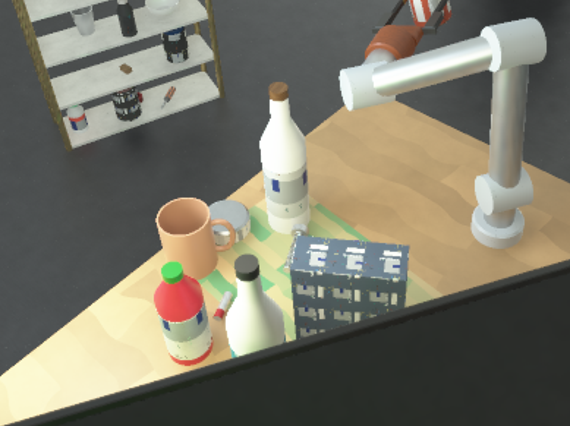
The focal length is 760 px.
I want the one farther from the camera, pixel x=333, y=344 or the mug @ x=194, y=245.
mug @ x=194, y=245
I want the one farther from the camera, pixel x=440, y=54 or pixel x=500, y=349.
pixel x=440, y=54
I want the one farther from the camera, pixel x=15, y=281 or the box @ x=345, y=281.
pixel x=15, y=281
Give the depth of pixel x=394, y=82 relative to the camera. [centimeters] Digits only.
118.5
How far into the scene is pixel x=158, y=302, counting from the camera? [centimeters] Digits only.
112.2
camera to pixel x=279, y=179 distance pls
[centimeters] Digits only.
128.0
